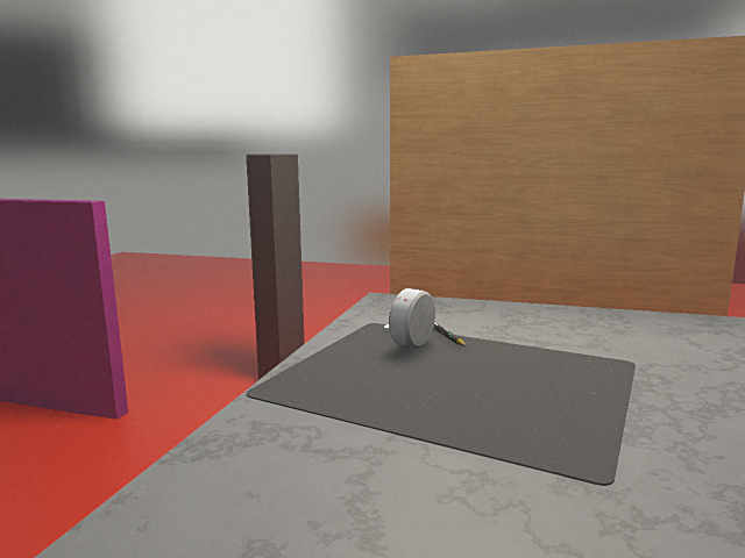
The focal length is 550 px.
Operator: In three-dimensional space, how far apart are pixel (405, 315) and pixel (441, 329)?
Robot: 0.118 metres
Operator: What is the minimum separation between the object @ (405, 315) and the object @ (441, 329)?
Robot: 0.028 metres
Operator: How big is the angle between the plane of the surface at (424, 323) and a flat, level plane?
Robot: 90 deg
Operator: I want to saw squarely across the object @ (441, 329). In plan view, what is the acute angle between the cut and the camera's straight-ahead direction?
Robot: 71 deg
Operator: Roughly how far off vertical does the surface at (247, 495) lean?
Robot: 90 deg
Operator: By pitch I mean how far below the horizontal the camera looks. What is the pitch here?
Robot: 13 deg
